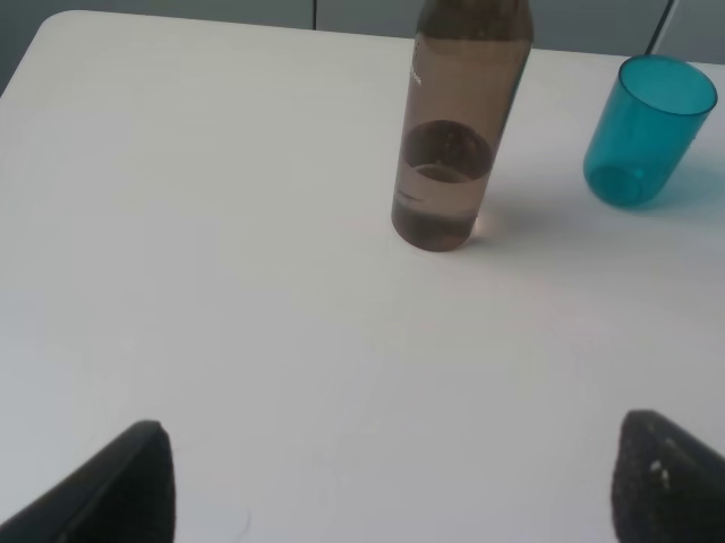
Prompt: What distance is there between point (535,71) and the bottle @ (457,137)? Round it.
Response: ~27 cm.

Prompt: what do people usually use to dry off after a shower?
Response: a towel

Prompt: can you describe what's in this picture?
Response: a brown see-through bottle with some liquid in it and an empty-looking teal cup stand near the far edge of a white table, with blurry dark gripper fingers in the bottom corners.

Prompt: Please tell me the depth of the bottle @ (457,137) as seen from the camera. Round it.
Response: ~42 cm.

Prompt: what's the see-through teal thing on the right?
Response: it's a cup or drinking glass.

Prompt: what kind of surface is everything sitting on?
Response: it's a plain, smooth white tabletop.

